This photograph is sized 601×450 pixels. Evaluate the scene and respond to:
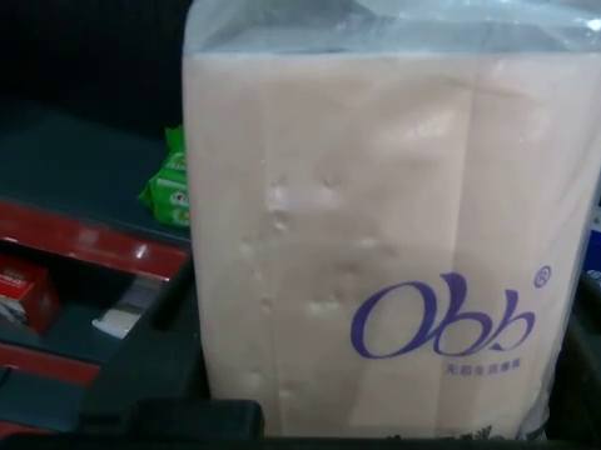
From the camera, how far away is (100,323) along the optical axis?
75.0 centimetres

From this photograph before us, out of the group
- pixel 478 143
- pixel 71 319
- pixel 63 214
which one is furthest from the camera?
pixel 71 319

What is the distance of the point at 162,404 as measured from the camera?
2.69 inches

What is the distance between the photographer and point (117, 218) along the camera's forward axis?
41.8 centimetres

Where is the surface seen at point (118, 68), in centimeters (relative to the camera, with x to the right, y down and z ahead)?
(-19.3, -16.8, 45.7)

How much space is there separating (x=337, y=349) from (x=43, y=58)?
1.713ft

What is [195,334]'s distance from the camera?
82mm

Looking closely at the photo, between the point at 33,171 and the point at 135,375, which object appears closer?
the point at 135,375

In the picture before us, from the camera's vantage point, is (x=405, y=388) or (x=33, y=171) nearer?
(x=405, y=388)

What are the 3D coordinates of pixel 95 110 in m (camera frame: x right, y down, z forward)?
(-0.233, -0.132, 0.494)

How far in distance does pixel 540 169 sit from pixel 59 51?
520 mm

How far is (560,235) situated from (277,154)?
0.154ft

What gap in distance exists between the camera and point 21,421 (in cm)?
97.8

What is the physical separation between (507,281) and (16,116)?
556 millimetres

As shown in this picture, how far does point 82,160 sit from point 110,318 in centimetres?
38.7

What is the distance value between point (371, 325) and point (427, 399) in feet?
0.061

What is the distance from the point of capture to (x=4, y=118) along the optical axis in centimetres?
47.6

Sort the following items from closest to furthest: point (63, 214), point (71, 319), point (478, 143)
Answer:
point (478, 143) → point (63, 214) → point (71, 319)

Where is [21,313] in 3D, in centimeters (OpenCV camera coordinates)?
(-43.2, 13.8, 68.3)

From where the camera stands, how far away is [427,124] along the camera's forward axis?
0.184 ft

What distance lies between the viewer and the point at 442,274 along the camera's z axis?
6.3 centimetres

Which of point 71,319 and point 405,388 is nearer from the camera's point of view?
point 405,388

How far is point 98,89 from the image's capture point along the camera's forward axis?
476 mm
